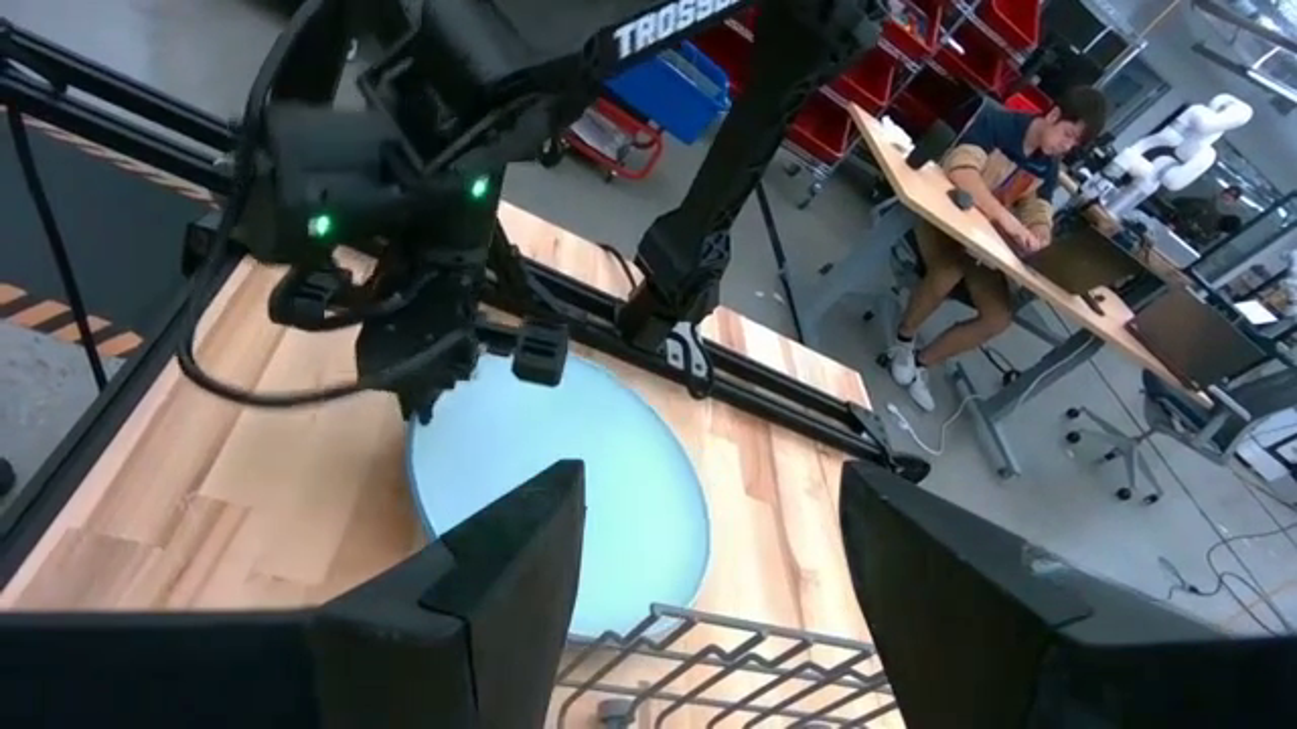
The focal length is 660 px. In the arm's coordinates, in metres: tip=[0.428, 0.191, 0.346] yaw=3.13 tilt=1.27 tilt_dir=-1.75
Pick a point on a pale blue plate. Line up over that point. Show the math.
Pale blue plate: pixel (507, 426)
Where the gripper would land: below the picture
Error right in the picture ≈ 0.025 m
Error up in the picture ≈ 0.296 m
Picture right, in the arm's axes = (cos(yaw), sin(yaw)) = (cos(3.13), sin(3.13)) = (-1.000, 0.012)
Picture up, in the arm's axes = (-sin(yaw), cos(yaw)) = (-0.012, -1.000)
Move = error right * picture right + error up * picture up = 0.025 * (-1.000, 0.012) + 0.296 * (-0.012, -1.000) = (-0.029, -0.296) m
New position = tip + move = (0.428, 0.191) + (-0.029, -0.296) = (0.399, -0.105) m
Length of the move = sqrt((-0.029)^2 + (-0.296)^2) = 0.297 m
Already lined up (within 0.02 m)? 0.297 >= 0.02, so no
